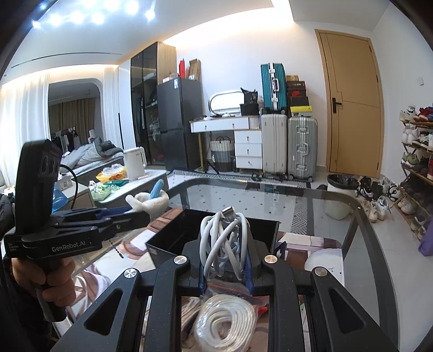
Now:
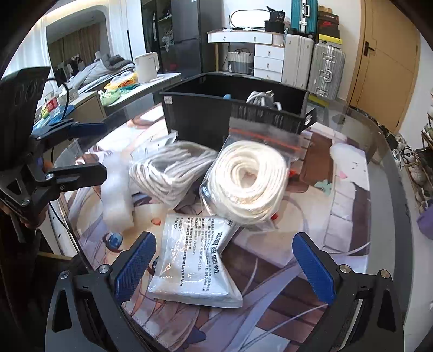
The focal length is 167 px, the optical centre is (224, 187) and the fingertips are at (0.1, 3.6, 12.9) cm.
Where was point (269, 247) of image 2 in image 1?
out of view
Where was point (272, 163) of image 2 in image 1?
[242, 315]
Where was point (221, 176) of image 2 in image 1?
[203, 332]
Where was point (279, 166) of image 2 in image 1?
[247, 317]
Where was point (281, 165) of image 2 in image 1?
[249, 315]
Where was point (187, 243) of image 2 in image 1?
out of view
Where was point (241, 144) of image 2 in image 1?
[218, 299]
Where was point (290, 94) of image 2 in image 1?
[263, 228]
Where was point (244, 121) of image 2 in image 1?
[218, 280]
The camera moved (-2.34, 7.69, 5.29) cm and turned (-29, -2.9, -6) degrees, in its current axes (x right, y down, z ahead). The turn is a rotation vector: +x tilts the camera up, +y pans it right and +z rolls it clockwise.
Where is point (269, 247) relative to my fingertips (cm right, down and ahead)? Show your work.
Same point in image 1: out of view, so can't triangulate
Depth by eye ≈ 13.1 cm
Right of the camera ≈ 3.8 cm
Down from the camera ≈ 5.0 cm
Offset = (right, down, depth) - fingertips = (3.8, 5.0, 13.1) - (0.1, 3.6, 12.9) = (3.7, 1.4, 0.2) cm
Is that point where the fingertips would close? maybe
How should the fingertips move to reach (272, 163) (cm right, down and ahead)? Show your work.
Same point in image 1: (242, 315)
Lens distortion: too large to triangulate
Depth by eye ≈ 13.7 cm
Right of the camera = (x - centre x) × depth / focal length = (272 - 224) × 13.7 / 167 = 3.9 cm
Down from the camera = (y - centre y) × depth / focal length = (163 - 187) × 13.7 / 167 = -2.0 cm
Offset = (right, down, depth) - fingertips = (3.9, -2.0, 13.7) - (0.1, 3.6, 12.9) = (3.8, -5.6, 0.8) cm
Is that point where the fingertips would close? no
